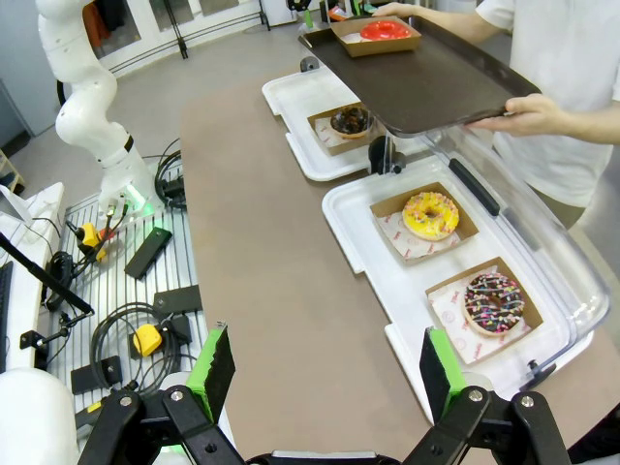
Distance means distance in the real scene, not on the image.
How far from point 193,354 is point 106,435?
2.092 feet

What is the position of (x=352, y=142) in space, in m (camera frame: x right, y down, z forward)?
(0.086, -0.203, 0.710)

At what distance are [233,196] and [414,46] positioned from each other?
46.1 centimetres

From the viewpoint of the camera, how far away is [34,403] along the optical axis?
268 mm

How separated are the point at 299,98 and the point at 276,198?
14.15 inches

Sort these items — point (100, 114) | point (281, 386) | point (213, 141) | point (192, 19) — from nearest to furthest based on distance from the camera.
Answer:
point (281, 386)
point (100, 114)
point (213, 141)
point (192, 19)

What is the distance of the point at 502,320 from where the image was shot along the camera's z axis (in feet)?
1.416

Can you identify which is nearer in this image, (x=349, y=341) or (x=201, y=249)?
(x=349, y=341)

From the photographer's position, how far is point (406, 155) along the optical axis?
676 millimetres

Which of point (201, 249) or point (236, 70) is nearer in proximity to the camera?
point (201, 249)

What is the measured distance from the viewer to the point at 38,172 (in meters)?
2.579

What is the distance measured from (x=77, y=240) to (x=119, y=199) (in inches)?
6.65

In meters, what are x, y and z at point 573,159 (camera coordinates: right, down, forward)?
(0.537, -0.166, 0.563)

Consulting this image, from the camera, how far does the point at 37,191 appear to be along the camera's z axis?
2.391m

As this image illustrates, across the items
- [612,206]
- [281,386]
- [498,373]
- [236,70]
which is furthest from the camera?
[236,70]

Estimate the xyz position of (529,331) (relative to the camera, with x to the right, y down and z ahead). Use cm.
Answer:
(30.9, 12.9, 41.8)

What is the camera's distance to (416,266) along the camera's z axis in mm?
540

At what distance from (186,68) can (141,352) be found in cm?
331.1

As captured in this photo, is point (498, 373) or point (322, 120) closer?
point (498, 373)

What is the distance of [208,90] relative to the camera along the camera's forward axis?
2725mm

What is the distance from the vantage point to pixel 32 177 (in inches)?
100.49

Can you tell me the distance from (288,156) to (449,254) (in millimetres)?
406

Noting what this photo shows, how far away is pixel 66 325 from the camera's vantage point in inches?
26.17
